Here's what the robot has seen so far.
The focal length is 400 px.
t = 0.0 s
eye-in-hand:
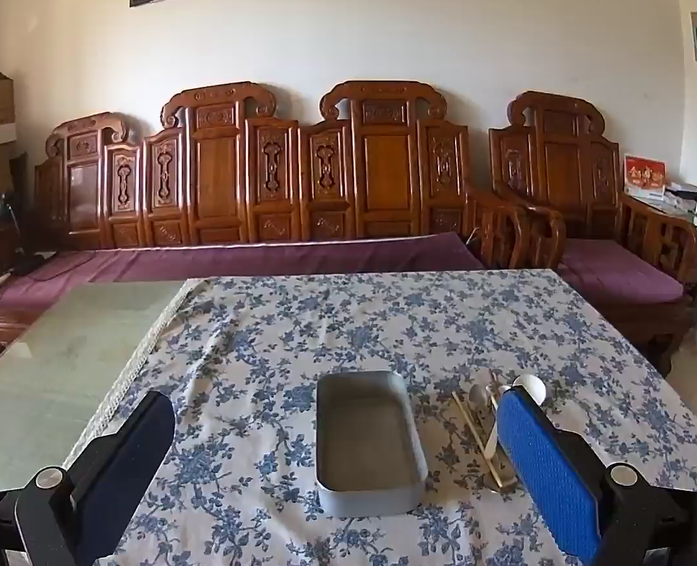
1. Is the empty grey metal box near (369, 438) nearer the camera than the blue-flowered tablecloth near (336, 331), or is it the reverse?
the empty grey metal box
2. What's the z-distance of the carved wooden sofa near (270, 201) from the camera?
roughly 160 cm
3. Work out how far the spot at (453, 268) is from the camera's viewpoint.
roughly 130 cm
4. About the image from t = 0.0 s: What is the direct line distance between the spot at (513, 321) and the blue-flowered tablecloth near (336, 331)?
roughly 37 cm
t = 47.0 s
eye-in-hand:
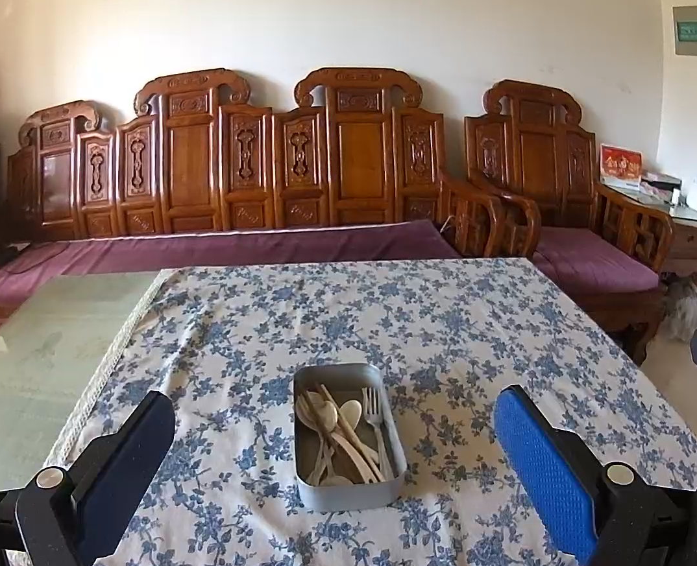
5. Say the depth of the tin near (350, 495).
roughly 38 cm
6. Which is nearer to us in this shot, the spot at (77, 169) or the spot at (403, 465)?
the spot at (403, 465)
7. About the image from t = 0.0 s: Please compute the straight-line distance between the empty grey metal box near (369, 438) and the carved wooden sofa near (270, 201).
roughly 126 cm
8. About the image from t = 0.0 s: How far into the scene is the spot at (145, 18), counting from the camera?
roughly 135 cm
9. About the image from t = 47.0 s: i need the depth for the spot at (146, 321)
roughly 74 cm
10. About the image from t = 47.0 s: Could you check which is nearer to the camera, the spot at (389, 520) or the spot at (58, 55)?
the spot at (389, 520)
